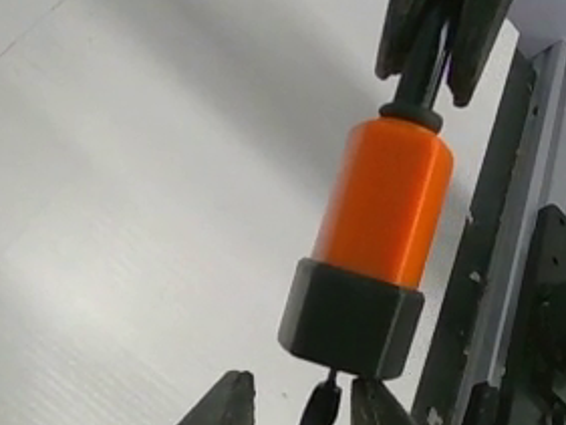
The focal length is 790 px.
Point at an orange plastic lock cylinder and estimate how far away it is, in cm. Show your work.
Position in the image: (385, 206)
Endpoints: (364, 275), (411, 123)
Size in the image = √((411 - 364)² + (275 - 123)²) = 159 px
Physical size ≈ 2.6 cm
Depth = focal length · physical size / size in the image = 790 · 2.6 / 159 = 12.9 cm
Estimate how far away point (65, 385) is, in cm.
27.0
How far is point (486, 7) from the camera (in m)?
0.13
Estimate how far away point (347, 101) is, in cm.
43.8
